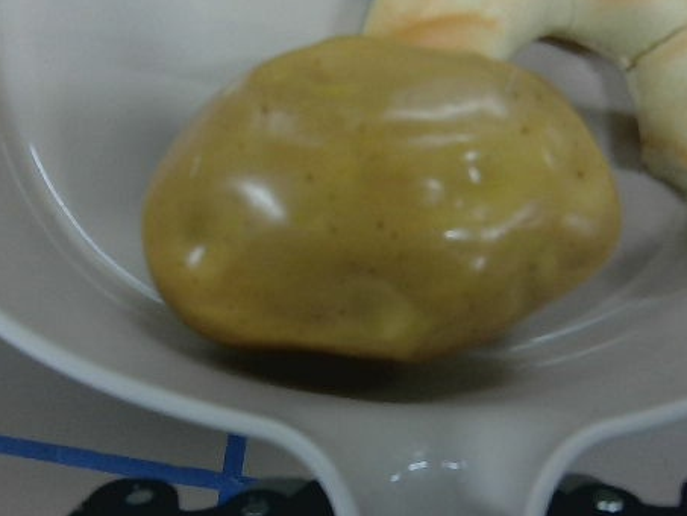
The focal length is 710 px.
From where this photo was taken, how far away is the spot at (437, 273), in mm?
129

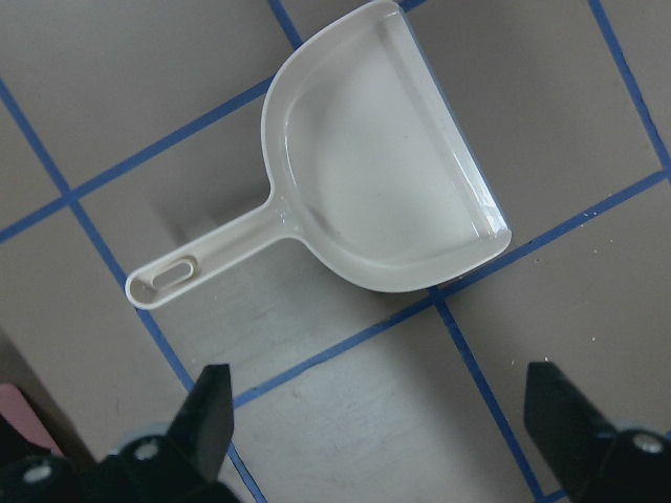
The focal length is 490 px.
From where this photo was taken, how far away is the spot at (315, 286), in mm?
444

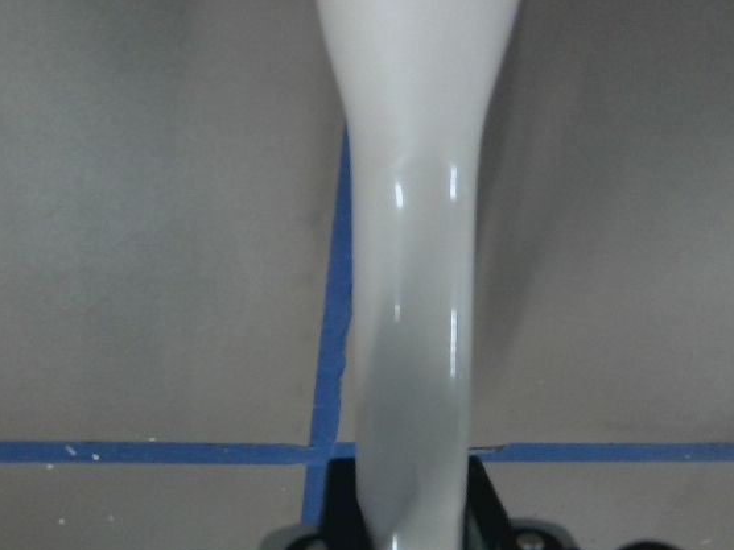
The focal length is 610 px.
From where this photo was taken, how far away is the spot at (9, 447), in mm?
204

